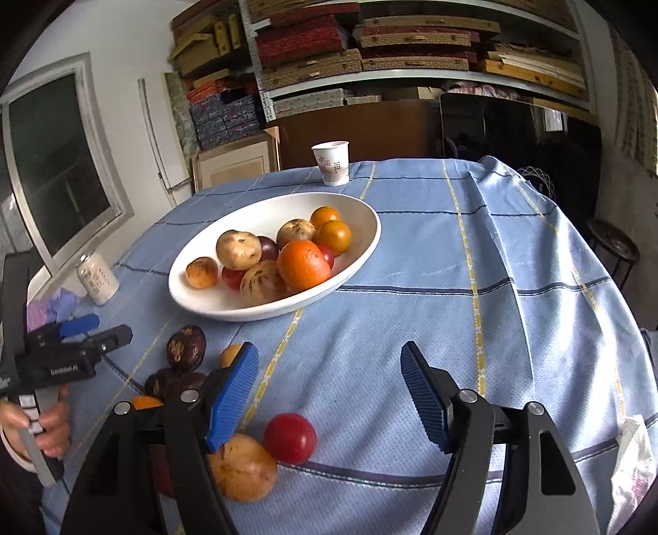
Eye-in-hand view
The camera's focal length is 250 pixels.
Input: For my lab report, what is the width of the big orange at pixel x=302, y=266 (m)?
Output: 0.037 m
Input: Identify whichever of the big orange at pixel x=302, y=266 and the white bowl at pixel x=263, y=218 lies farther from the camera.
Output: The white bowl
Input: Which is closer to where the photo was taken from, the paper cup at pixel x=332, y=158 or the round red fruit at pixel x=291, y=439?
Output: The round red fruit
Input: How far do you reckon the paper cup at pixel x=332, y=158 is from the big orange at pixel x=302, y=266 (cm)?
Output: 34.0 cm
